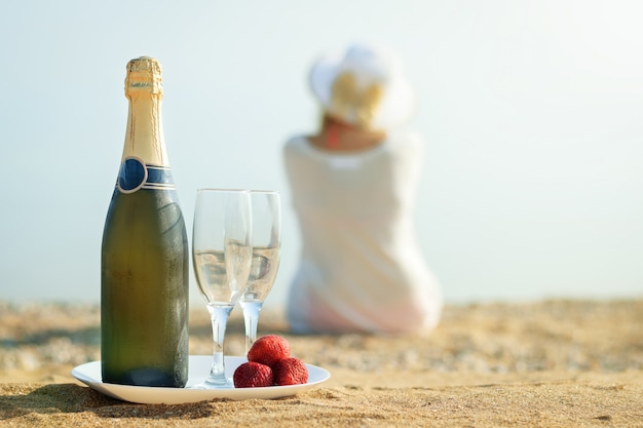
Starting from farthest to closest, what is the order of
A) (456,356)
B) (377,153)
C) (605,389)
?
(377,153), (456,356), (605,389)

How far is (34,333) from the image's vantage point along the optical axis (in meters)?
6.48

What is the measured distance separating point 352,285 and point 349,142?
4.02 ft

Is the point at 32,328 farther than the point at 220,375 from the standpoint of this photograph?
Yes

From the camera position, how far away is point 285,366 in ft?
7.18

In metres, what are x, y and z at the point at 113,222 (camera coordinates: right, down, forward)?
(-0.59, 0.02, 2.19)

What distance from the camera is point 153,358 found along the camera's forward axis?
6.97 feet

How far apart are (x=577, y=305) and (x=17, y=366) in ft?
23.9

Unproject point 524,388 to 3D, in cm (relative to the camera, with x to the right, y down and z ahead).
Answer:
(67, 58, 256)

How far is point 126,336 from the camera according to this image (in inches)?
83.3

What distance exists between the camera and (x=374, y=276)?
6555 mm

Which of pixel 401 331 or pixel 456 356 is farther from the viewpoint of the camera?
pixel 401 331

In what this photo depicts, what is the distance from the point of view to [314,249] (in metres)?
6.64

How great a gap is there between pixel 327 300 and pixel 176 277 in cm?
448

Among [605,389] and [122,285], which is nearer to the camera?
[122,285]

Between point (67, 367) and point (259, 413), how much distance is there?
274cm

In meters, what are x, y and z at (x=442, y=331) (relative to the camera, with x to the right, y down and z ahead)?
(1.09, 1.06, 6.95)

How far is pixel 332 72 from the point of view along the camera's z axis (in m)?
6.66

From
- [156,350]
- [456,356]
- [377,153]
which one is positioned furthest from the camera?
[377,153]

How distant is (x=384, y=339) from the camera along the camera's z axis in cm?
629

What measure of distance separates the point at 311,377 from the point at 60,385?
0.80 meters

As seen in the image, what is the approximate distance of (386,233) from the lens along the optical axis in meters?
6.58

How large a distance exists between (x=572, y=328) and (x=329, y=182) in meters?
3.02
